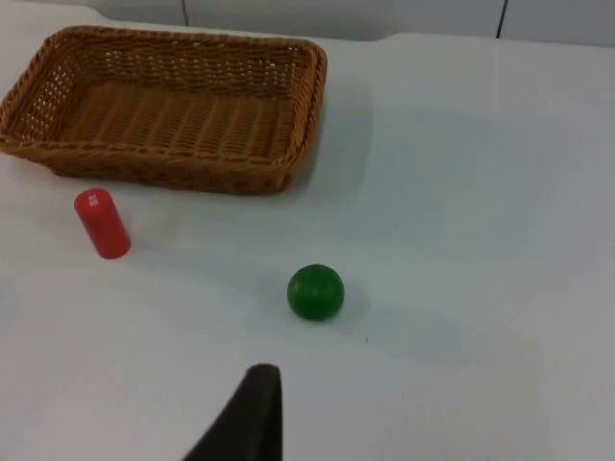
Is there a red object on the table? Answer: Yes, there is a red object on the table.
From where this photo was taken, how far away is the ball at column 316, row 291? Answer: The depth is 43.6cm.
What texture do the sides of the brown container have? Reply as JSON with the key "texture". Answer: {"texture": "woven"}
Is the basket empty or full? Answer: The basket is empty.
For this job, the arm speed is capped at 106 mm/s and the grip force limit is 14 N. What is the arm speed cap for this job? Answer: The arm speed is capped at 106 mm/s.
